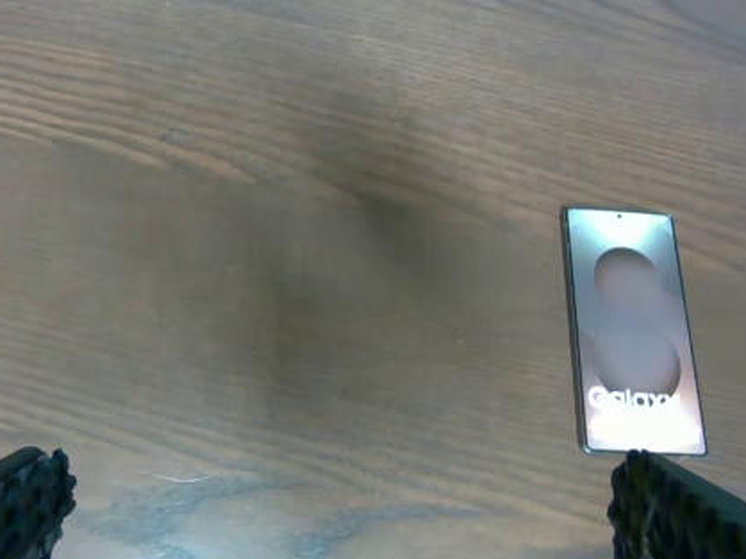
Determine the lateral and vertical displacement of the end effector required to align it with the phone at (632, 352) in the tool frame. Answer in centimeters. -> right: 18.9cm, down: 13.5cm
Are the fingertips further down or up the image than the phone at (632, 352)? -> down
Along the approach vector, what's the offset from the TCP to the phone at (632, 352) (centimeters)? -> around 24.5cm
